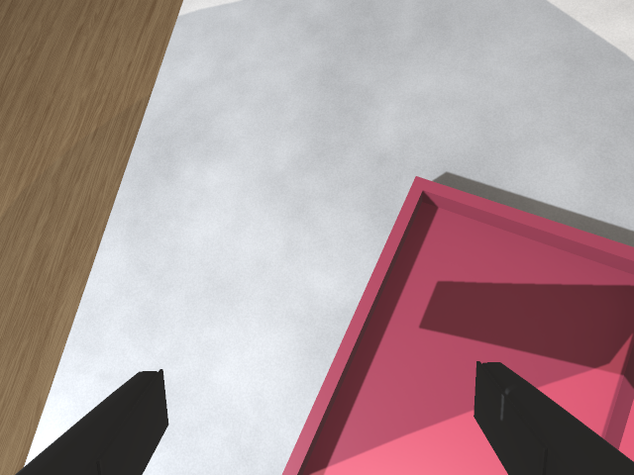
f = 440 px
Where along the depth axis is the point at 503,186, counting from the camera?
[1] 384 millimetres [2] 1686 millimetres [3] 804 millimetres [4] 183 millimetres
[4] 183 millimetres
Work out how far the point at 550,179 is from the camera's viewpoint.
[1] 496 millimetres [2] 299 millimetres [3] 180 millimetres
[3] 180 millimetres
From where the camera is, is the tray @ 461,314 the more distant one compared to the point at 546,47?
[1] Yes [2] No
[2] No
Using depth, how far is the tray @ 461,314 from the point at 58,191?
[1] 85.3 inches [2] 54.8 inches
[2] 54.8 inches
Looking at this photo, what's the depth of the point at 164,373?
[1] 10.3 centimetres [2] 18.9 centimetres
[2] 18.9 centimetres
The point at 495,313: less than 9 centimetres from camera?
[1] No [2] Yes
[1] No
